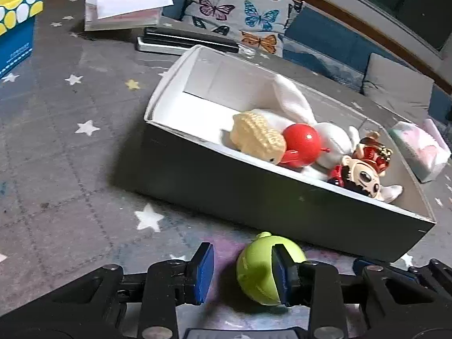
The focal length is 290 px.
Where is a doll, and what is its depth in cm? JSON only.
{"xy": [364, 173], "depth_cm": 28.1}
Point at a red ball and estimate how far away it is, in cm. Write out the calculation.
Location: (302, 144)
Edges: (302, 167), (306, 124)
Size in pixels = sqrt((306 - 302)^2 + (167 - 124)^2) = 43 px
Actual size: about 4.8 cm
Depth = focal length * actual size / size in pixels = 290 * 4.8 / 43 = 32.4 cm
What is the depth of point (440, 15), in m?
2.21
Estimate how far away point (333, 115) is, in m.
0.38
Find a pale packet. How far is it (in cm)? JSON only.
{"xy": [421, 148], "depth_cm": 47.2}
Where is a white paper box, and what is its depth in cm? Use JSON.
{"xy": [127, 4], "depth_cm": 36.8}
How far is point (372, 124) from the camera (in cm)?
38.0
